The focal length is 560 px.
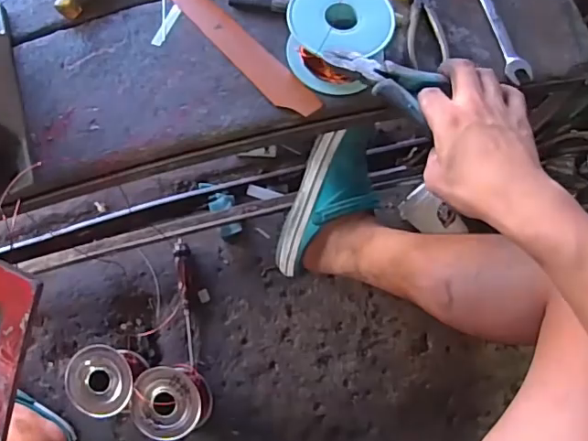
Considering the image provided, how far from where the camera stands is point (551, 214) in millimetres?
377

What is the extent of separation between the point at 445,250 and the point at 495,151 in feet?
0.729

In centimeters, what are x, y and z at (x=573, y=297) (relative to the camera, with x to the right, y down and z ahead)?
(19.9, 5.1, 36.3)

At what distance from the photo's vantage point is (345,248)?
0.754 metres

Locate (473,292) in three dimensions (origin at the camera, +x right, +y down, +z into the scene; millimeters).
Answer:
(191, 74, 575)

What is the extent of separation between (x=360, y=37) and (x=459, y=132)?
14.4 centimetres

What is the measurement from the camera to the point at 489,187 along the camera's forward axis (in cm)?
40.2

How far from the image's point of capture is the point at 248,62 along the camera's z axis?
0.564 meters

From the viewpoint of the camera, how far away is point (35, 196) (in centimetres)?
55.3

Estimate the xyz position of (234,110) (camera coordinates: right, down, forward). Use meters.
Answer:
(-0.059, -0.110, 0.553)

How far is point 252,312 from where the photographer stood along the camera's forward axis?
88.3 centimetres

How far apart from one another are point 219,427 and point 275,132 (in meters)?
0.500

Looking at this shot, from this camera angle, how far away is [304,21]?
1.630 feet

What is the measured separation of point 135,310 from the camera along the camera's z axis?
898mm

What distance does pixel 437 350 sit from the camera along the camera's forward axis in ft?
2.842
